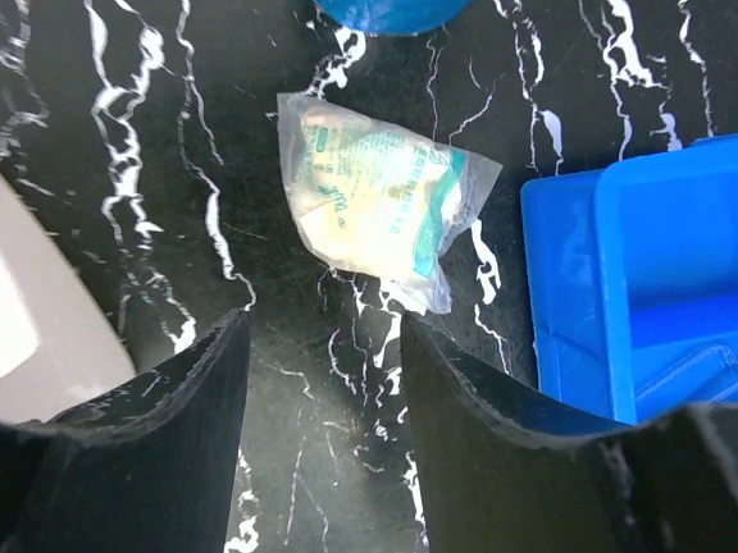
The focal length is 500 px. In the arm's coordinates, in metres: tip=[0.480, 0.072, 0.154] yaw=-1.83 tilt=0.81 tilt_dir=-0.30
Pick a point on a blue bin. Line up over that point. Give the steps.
Blue bin: at (619, 366)
Spot straight below the gripper: (320, 280)
Gap right in the image ≈ 0.126 m
Gap up in the image ≈ -0.032 m
Image right, in the arm's axes = (cos(yaw), sin(yaw)) = (cos(-1.83), sin(-1.83)) = (-0.256, -0.967)
Image up, in the arm's axes = (-sin(yaw), cos(yaw)) = (0.967, -0.256)
Move = gap right × image right + gap up × image up = 0.126 × (-0.256, -0.967) + (-0.032) × (0.967, -0.256) = (-0.063, -0.114) m
New position = tip + move = (0.480, 0.072) + (-0.063, -0.114) = (0.417, -0.042) m
Length of the move = √((-0.063)² + (-0.114)²) = 0.130 m
Already lined up (within 0.02 m)? 0.130 ≥ 0.02, so no
